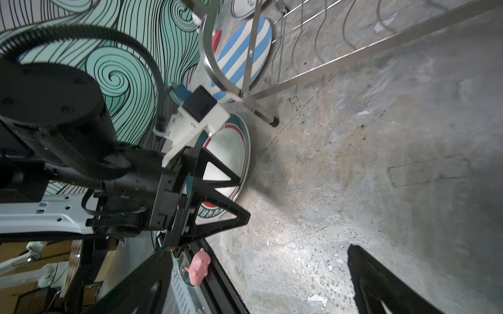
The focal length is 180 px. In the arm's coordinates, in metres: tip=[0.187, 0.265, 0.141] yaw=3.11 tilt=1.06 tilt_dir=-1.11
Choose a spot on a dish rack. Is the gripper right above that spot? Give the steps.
Dish rack: pixel (454, 15)
Spot straight below the gripper: (338, 245)
Error right in the image ≈ 0.120 m
Error up in the image ≈ 0.127 m
Image right, in the arm's axes = (cos(yaw), sin(yaw)) = (cos(3.11), sin(3.11)) = (-1.000, 0.032)
Image up, in the arm's axes = (-sin(yaw), cos(yaw)) = (-0.032, -1.000)
Move = error right × image right + error up × image up = 0.120 × (-1.000, 0.032) + 0.127 × (-0.032, -1.000) = (-0.124, -0.123) m
Goal = tip + move = (0.187, 0.265) + (-0.124, -0.123) = (0.063, 0.142) m
Distance to move = √((-0.124)² + (-0.123)²) = 0.175 m
Lined up (within 0.02 m)? 0.175 ≥ 0.02, so no
